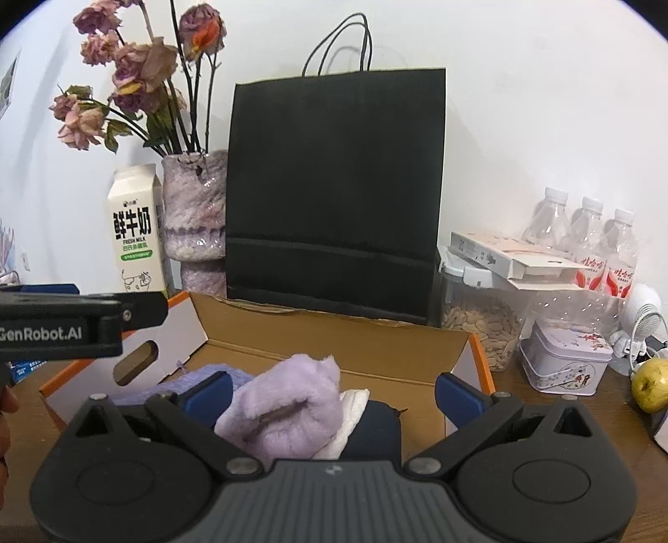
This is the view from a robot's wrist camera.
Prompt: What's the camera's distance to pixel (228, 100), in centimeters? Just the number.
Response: 40.4

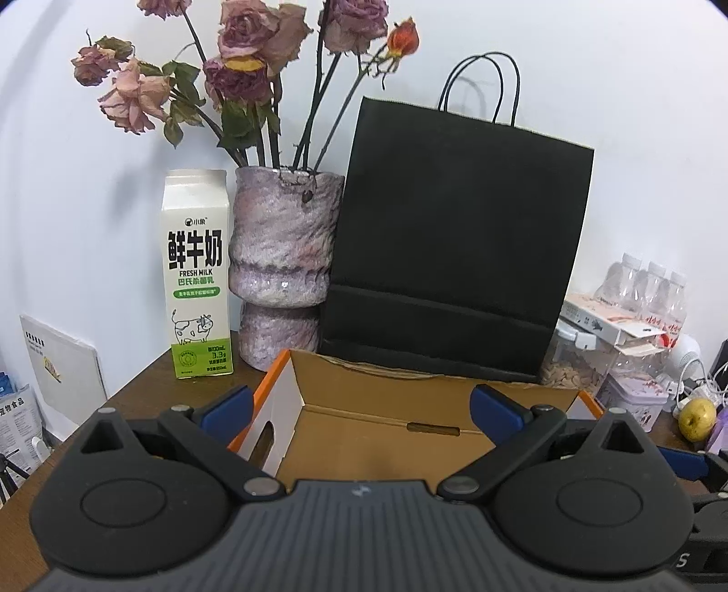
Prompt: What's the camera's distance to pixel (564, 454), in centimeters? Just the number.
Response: 8.0

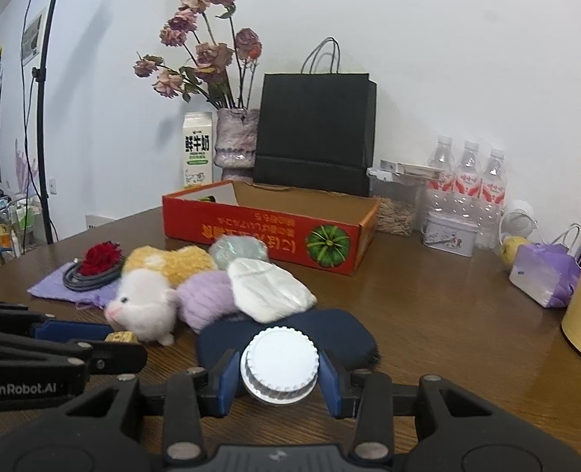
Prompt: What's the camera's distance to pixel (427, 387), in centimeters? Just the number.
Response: 7.7

